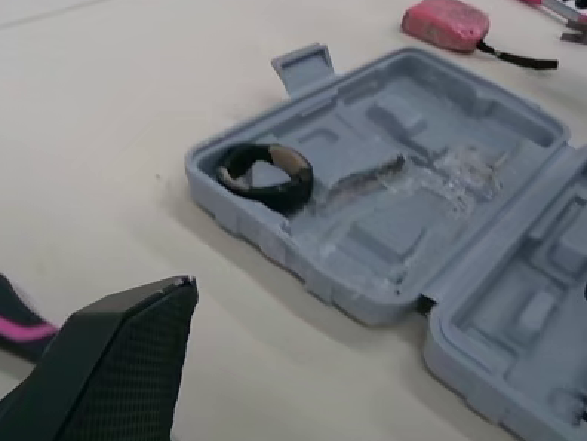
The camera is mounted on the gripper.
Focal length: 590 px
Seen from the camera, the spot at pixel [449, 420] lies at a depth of 8 in.
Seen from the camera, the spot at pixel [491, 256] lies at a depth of 10 in.
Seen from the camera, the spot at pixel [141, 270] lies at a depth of 9 in.
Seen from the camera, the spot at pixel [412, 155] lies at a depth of 12 in.
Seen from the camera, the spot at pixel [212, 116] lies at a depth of 13 in.
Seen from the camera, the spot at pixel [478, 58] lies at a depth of 17 in.
